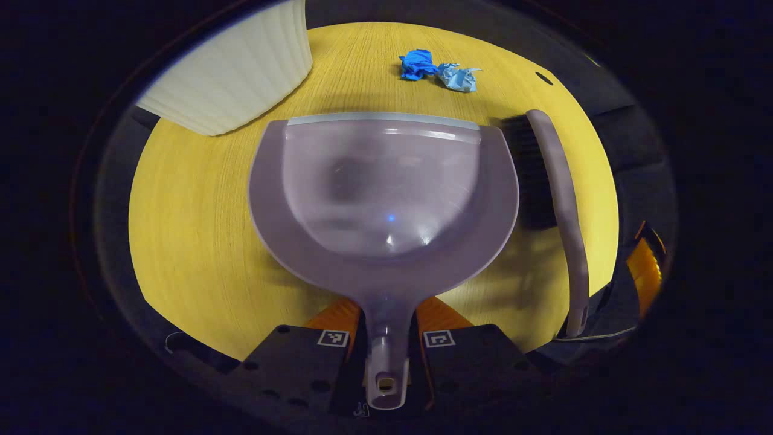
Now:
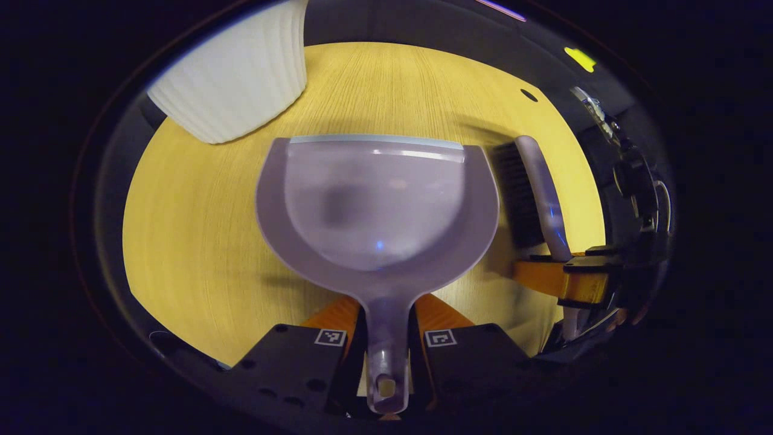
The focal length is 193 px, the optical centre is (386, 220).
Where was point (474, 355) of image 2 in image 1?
on the gripper
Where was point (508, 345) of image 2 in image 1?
on the gripper
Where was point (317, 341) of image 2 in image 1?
on the gripper
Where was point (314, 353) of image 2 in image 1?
on the gripper
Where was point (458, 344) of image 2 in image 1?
on the gripper
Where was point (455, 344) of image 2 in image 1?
on the gripper
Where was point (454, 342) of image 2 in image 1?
on the gripper
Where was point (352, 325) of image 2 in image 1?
on the gripper
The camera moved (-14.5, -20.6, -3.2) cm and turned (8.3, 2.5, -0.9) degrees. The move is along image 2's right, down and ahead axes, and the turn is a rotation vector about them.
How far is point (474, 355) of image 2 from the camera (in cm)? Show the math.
Match in image 1: it moves with the camera, so can't triangulate
Depth by eye ≈ 5.2 cm
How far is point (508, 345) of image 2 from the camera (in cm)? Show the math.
Match in image 1: it moves with the camera, so can't triangulate
Depth by eye ≈ 5.3 cm
